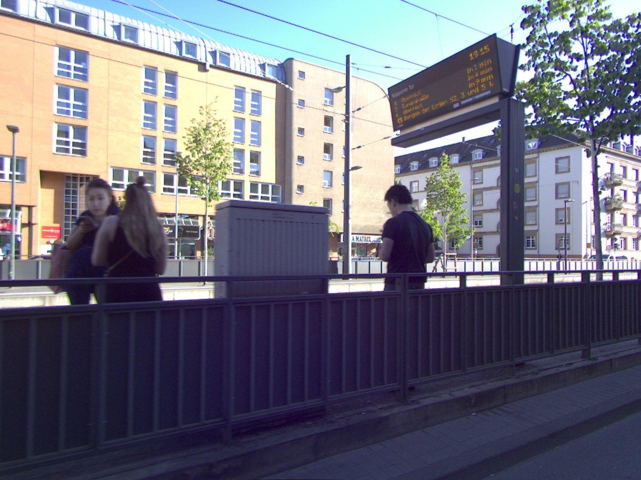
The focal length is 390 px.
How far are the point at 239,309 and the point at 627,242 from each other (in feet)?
217

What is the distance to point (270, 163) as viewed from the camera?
3751 cm

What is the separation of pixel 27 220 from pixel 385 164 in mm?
33809

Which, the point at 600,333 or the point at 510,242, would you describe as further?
the point at 600,333

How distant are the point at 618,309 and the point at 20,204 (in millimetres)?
33335

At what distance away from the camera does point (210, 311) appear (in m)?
9.33

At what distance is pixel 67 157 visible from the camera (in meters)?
28.4

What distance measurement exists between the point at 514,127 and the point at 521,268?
1424 mm

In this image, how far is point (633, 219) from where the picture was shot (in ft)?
195

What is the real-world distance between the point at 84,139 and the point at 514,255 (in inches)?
1291

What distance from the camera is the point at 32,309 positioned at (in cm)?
874

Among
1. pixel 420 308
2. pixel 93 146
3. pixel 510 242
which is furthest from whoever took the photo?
pixel 93 146

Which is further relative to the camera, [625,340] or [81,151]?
[81,151]

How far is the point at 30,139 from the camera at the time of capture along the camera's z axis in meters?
27.1

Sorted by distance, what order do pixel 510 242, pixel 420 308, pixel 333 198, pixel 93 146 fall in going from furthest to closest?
pixel 333 198
pixel 93 146
pixel 510 242
pixel 420 308

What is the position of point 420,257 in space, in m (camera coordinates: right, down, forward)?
(0.84, 0.14, 3.36)

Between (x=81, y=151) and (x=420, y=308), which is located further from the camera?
(x=81, y=151)

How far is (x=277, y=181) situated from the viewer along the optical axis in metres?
38.0

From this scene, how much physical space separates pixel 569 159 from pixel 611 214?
11.0 metres

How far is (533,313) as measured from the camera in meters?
4.15

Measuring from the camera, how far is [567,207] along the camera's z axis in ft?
170

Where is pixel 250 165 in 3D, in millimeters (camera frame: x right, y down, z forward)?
(-6542, -6629, 36458)

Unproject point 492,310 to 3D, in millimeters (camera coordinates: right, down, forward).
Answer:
(1596, 628, 3754)
